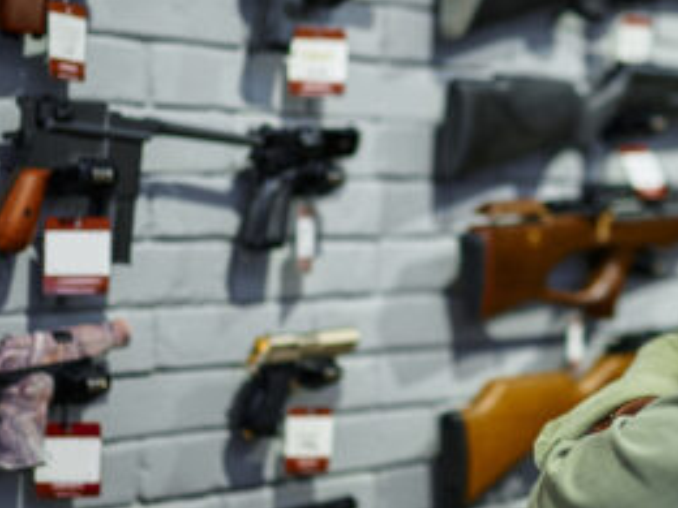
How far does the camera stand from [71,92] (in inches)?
83.9

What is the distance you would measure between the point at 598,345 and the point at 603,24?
2.46 feet

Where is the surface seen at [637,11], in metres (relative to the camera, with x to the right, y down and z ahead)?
(0.71, -0.58, 2.91)

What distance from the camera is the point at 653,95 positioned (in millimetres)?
2810

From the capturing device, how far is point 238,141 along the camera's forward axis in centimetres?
222

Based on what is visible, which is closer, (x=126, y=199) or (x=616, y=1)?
(x=126, y=199)

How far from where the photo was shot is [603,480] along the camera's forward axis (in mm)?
1220

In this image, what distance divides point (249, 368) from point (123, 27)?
0.64 metres

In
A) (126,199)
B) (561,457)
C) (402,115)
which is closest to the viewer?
(561,457)

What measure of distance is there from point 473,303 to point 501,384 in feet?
0.59

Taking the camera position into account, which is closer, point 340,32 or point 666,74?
point 340,32

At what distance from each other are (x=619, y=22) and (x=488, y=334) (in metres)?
0.80

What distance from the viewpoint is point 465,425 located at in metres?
2.52

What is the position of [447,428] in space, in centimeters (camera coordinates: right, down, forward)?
(22, 35, 255)

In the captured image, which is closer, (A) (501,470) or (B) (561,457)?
(B) (561,457)

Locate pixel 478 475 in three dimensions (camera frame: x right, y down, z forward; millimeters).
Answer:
(282, 447, 2532)

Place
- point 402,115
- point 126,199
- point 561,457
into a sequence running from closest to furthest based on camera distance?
point 561,457
point 126,199
point 402,115

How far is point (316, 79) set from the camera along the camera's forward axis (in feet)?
7.74

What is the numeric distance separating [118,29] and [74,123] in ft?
0.65

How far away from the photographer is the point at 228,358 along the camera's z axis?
2338 mm

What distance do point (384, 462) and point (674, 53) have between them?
1.25 meters

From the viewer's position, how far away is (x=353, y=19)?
96.3 inches

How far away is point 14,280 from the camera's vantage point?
2.11 m
